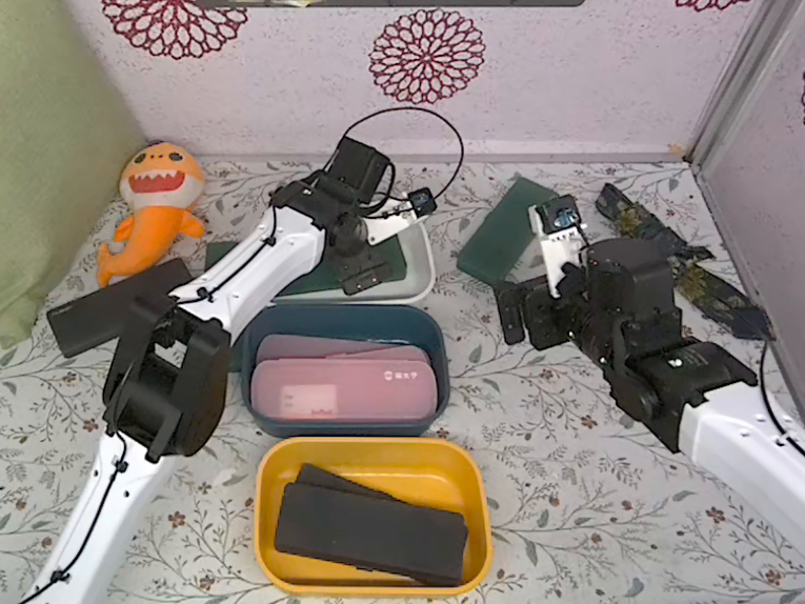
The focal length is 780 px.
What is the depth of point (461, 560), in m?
0.830
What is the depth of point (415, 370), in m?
0.927
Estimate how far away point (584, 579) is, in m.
0.840
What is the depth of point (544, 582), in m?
0.840
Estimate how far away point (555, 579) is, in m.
0.844
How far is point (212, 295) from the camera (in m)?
0.680
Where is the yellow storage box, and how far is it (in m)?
(337, 516), 0.834 m
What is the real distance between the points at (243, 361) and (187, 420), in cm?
29.0
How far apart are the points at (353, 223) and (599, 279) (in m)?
0.259
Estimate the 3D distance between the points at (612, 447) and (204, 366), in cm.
56.3
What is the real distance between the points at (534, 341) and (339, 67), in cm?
55.8
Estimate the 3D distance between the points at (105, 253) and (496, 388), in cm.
55.8
